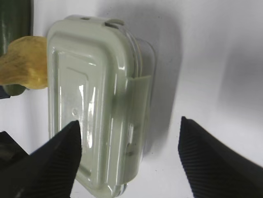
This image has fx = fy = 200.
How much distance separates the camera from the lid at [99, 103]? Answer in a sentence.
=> Seen from the camera, the lid at [99, 103] lies at a depth of 15.0cm.
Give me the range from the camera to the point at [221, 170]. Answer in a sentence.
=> From the lens, the point at [221, 170] is about 7.2cm away.
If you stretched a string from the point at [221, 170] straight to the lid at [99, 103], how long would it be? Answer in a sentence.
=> The straight-line distance between the point at [221, 170] and the lid at [99, 103] is 9.8cm.
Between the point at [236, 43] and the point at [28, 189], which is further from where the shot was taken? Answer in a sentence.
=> Between the point at [28, 189] and the point at [236, 43], the one lying at greater depth is the point at [236, 43].
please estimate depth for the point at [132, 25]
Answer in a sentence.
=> The range from the camera to the point at [132, 25] is 19.6cm.
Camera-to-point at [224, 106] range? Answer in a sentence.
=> The distance between the lens and the point at [224, 106] is 15.3cm.
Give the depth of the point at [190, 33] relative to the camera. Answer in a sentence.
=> The distance from the camera to the point at [190, 33] is 16.0cm.
